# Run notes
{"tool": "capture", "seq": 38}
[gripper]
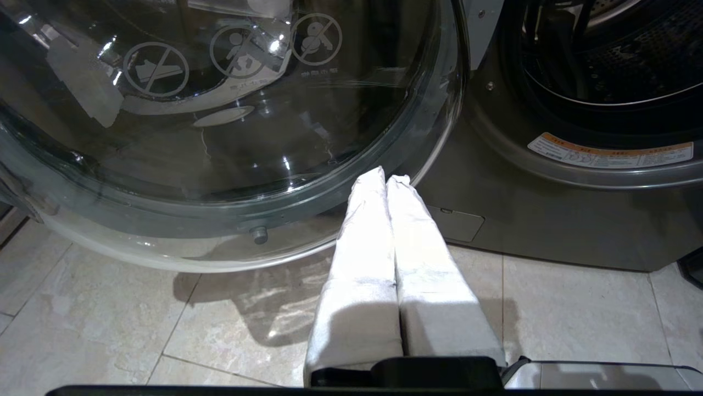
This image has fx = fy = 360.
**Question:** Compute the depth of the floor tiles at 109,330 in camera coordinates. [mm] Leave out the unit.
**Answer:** 761

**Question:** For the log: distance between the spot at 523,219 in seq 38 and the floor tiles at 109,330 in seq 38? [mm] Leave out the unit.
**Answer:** 900

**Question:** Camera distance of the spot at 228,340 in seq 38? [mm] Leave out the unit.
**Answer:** 751

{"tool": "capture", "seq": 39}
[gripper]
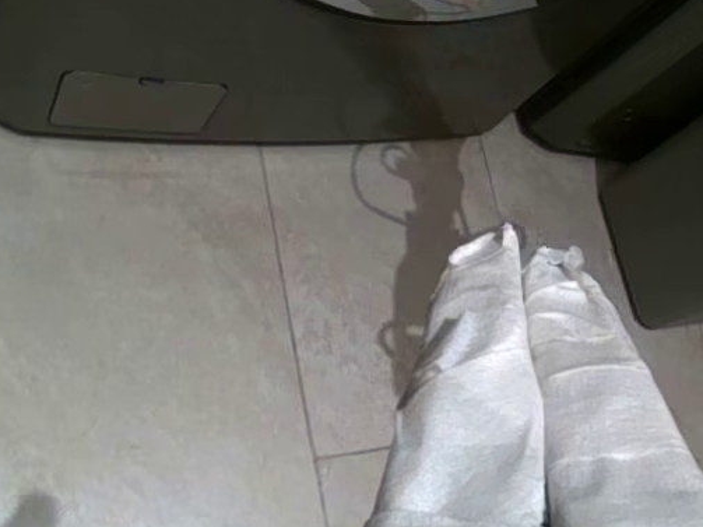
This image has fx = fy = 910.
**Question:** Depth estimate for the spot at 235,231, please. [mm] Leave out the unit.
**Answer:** 1103

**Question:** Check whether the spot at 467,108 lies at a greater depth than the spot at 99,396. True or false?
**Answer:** True

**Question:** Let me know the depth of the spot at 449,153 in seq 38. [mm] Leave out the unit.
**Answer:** 625

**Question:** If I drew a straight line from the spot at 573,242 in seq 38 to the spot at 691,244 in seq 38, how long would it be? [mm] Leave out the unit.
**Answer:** 214

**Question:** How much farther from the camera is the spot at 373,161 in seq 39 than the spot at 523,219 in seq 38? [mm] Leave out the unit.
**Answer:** 500

